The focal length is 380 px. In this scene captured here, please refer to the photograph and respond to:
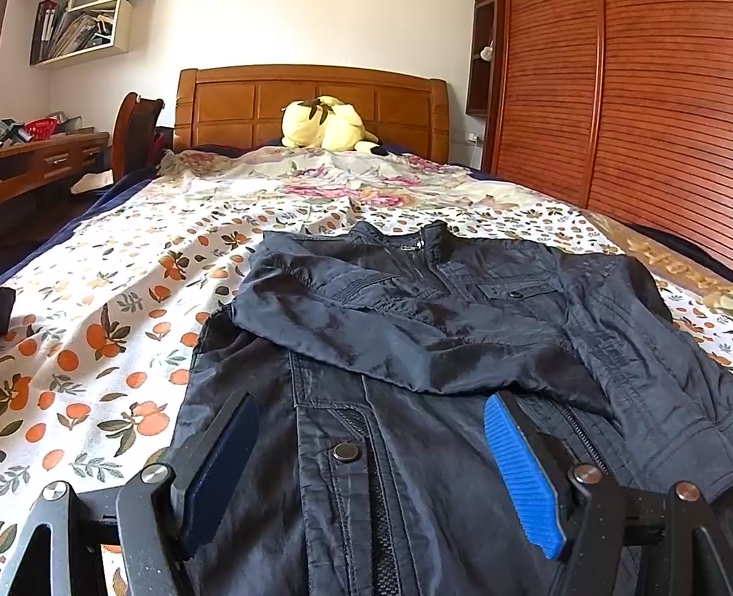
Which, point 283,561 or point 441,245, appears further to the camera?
point 441,245

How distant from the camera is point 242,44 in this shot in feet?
5.092

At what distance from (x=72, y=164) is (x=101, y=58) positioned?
28.00 inches

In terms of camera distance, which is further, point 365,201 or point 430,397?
point 365,201

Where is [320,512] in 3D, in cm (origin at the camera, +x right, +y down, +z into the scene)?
(-2.0, 9.3, 14.6)

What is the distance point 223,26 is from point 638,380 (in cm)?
213.6

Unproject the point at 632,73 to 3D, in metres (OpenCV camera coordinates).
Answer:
(0.818, -0.699, 0.803)

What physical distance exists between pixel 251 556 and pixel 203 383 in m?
0.145

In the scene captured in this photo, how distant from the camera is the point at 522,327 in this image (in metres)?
0.357

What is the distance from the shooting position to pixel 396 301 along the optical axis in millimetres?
369

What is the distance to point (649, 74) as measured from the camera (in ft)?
2.418

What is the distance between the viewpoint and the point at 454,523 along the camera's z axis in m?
0.141

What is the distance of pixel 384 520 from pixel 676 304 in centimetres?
60.3

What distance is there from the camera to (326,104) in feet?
5.008

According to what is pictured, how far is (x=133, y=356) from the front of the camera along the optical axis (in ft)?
0.935

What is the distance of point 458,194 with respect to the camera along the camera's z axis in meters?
1.124

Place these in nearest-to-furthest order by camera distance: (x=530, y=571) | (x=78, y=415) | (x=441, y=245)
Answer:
(x=530, y=571)
(x=78, y=415)
(x=441, y=245)

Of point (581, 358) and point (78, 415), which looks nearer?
point (78, 415)

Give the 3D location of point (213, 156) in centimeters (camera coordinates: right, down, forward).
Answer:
(-65.0, -59.8, 143.8)

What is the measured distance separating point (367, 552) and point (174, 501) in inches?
3.80

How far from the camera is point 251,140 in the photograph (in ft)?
5.460

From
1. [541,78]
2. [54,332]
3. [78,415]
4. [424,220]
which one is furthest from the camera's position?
[541,78]

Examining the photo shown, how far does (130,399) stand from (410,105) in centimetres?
196.5
